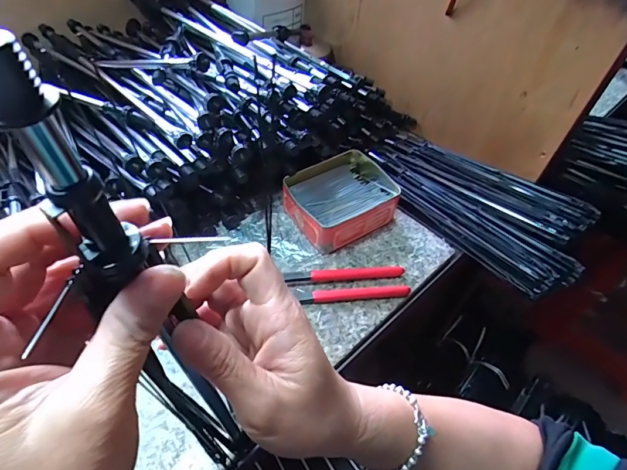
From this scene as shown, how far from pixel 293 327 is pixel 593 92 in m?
0.444

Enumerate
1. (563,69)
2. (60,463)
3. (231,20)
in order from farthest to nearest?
(231,20) > (563,69) > (60,463)

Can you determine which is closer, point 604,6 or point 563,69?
point 604,6

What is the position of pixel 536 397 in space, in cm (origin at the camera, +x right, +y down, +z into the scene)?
(55.9, 40.8, 101.3)

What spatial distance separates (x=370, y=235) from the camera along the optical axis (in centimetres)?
50.1

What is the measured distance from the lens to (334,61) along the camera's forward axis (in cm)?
70.3

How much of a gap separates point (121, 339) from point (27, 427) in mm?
34

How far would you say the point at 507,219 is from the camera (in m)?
0.501

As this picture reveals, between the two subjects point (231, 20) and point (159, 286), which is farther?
point (231, 20)

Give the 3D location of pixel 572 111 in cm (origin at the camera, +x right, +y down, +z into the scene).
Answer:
(30.3, -14.5, 47.4)

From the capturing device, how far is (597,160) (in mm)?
526

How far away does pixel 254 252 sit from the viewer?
0.197 m

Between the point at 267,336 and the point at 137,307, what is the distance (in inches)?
2.77

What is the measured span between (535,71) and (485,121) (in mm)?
94

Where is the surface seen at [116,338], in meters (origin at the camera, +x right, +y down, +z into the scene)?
(-0.067, 0.035, 0.137)

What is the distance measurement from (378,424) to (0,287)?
7.47 inches

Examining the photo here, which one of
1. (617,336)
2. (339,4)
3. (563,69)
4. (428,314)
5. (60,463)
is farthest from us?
(617,336)

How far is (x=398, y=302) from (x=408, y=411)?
199mm

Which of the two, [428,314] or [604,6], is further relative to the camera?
[428,314]

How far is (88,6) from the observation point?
57.8 cm

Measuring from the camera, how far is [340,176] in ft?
1.737

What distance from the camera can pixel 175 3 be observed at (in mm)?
586

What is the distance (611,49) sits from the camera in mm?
403
